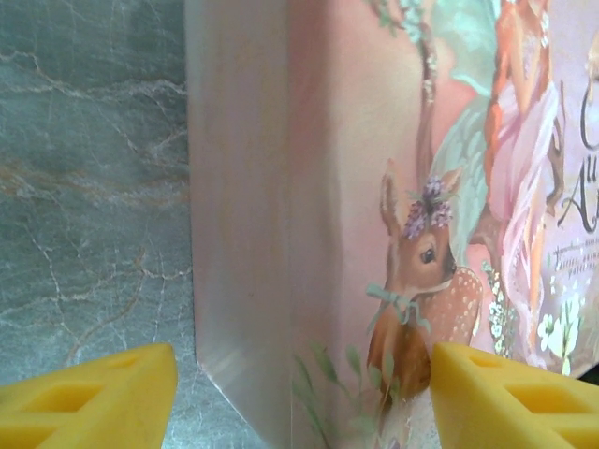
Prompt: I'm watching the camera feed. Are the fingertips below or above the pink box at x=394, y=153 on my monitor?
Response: The fingertips appear below the pink box at x=394, y=153 in the image.

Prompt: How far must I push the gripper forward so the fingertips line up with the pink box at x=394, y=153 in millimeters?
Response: 8 millimetres from the fingertips.

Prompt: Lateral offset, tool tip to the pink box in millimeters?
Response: Looks like 20 millimetres right.

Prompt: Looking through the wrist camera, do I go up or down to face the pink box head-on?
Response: The answer is up.

